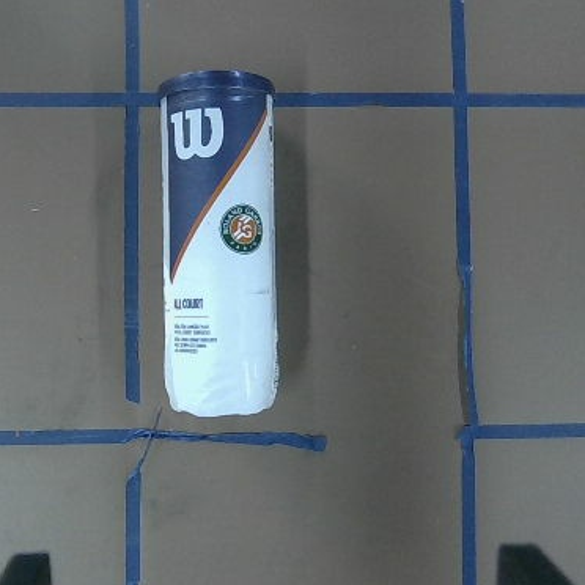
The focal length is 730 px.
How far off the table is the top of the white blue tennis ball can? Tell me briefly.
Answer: The top of the white blue tennis ball can is 3.0 in above the table.
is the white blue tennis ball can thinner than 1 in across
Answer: no
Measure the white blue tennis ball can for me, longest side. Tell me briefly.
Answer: The real-world length of the white blue tennis ball can comes to approximately 8.3 in.
